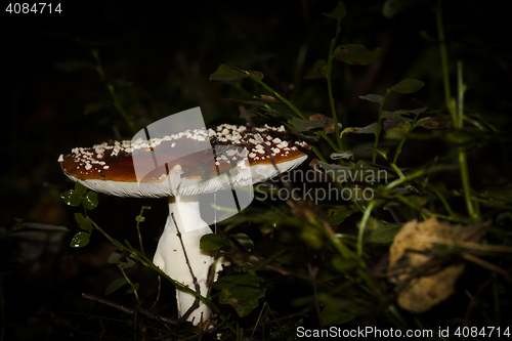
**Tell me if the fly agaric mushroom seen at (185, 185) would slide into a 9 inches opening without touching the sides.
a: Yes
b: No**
a: Yes

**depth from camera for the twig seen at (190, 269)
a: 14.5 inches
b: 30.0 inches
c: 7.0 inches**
c: 7.0 inches

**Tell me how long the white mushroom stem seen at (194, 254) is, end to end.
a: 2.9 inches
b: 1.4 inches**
a: 2.9 inches

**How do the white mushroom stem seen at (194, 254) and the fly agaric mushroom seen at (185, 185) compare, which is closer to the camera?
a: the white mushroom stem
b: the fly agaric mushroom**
b: the fly agaric mushroom

